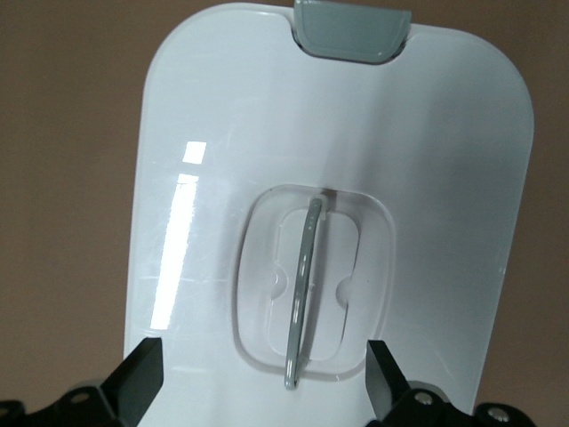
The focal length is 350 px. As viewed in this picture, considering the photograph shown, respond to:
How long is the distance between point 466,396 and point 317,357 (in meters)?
0.099

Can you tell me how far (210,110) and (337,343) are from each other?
16.2cm

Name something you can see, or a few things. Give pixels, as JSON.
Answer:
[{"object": "clear recessed handle", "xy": [307, 294]}]

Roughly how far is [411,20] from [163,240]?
190 mm

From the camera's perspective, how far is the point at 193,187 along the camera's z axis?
0.677ft

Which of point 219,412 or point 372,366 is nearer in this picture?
point 372,366

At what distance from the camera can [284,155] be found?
0.658ft

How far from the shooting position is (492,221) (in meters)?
0.202

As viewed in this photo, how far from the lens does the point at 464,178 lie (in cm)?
19.8

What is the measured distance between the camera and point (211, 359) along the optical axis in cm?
22.4

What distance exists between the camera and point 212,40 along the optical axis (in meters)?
0.192

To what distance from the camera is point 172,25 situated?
0.633 ft

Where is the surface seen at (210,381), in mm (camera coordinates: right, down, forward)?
(-51, 108, 227)

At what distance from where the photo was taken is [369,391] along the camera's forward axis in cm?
14.4

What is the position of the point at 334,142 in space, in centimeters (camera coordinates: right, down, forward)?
(2.7, -4.3, 19.8)

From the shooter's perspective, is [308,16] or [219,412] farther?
[219,412]

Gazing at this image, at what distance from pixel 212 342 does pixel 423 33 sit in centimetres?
22.2

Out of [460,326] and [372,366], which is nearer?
[372,366]
